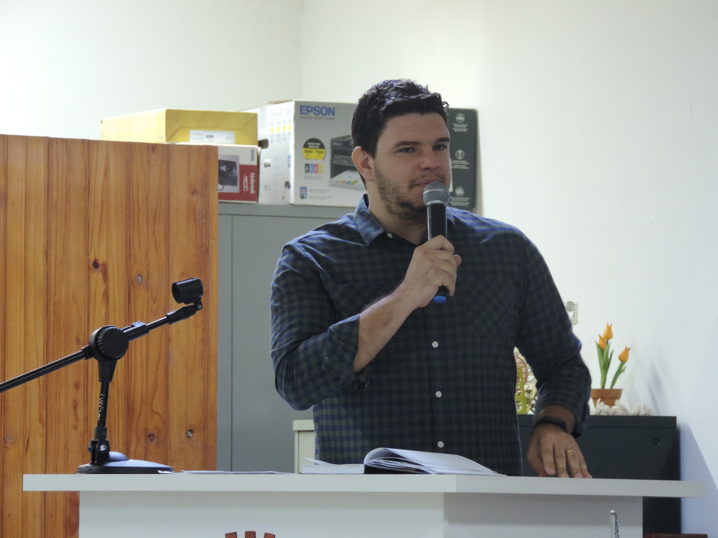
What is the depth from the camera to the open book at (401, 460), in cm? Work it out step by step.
Edge pixels: (301, 471), (495, 471)
Actual size across the line of sight ~ 35.3 cm
Size in pixels = 495 - 301 = 194 px
Focal length ~ 4620 px
Distance = focal length * actual size / size in pixels = 4620 * 35.3 / 194 = 840.6 cm
